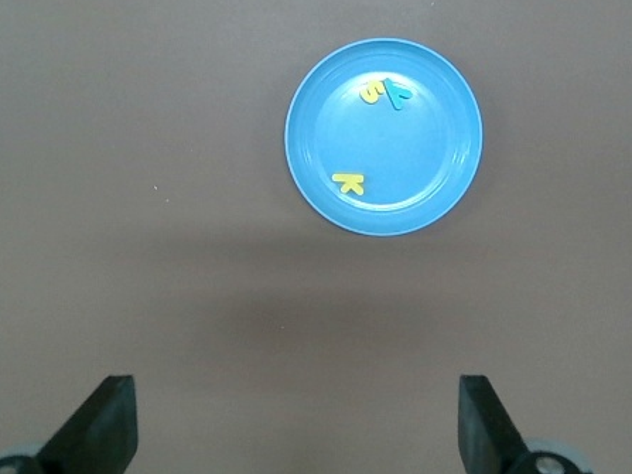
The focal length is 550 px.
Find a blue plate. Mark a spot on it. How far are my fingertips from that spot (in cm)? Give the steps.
Where the fingertips would meet: pixel (299, 387), depth ≈ 16.4 cm
Blue plate: pixel (383, 128), depth ≈ 56.5 cm
Ahead = object depth - fingertip depth = 56.5 - 16.4 = 40.1 cm
Right of the fingertips ≈ 6.2 cm
Down from the fingertips ≈ -11.6 cm
Straight-line distance = √(ahead² + right² + down²) = √(40.1² + 6.2² + (-11.6)²) = 42.2 cm
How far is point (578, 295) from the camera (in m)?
0.596
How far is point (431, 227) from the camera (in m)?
0.584
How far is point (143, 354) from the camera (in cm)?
59.5
